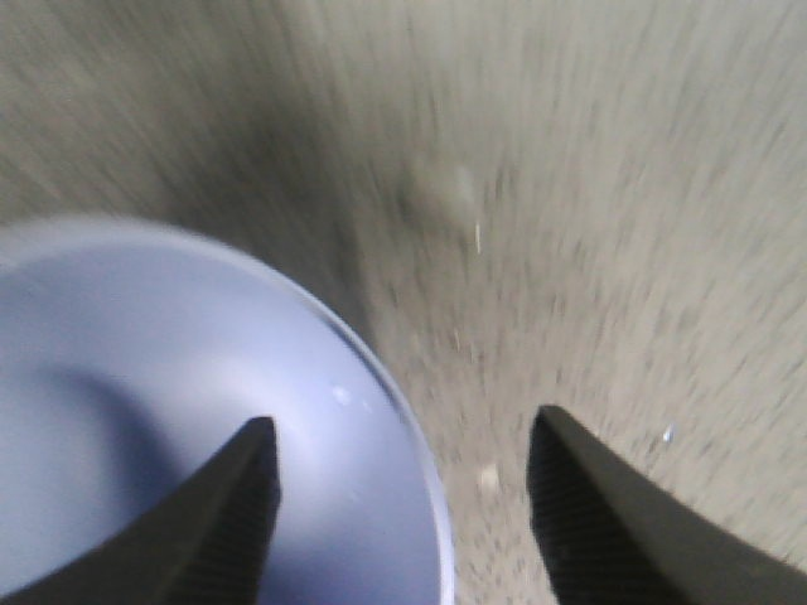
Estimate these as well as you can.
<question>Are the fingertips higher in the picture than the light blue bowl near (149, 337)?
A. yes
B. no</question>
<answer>B.</answer>
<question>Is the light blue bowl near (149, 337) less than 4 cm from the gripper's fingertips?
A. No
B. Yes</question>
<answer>A.</answer>
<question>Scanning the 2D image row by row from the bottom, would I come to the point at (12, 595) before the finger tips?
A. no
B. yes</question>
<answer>B.</answer>
